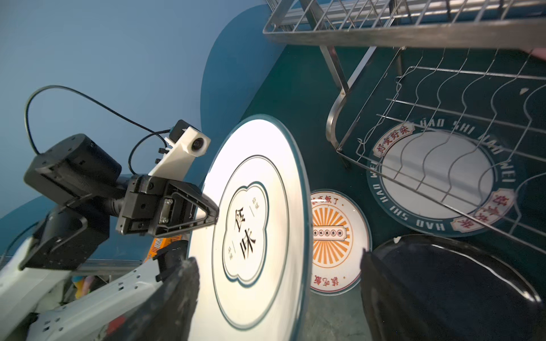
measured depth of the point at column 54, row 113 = 45.2 centimeters
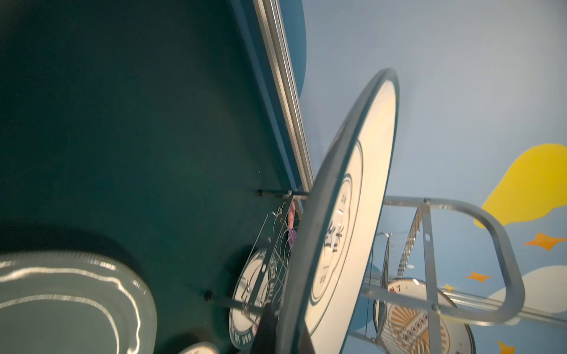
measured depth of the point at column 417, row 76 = 33.1 centimeters
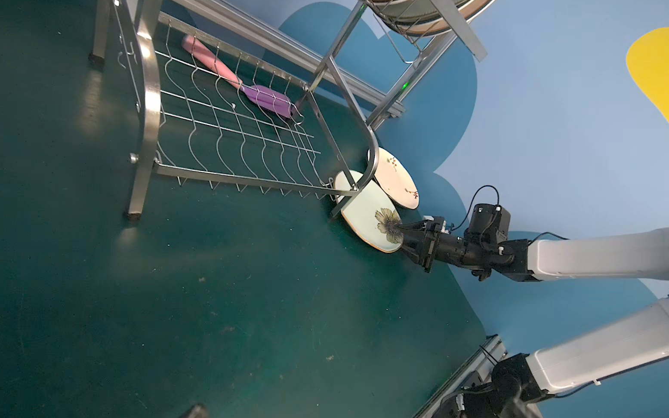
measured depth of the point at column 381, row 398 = 38.2 centimeters
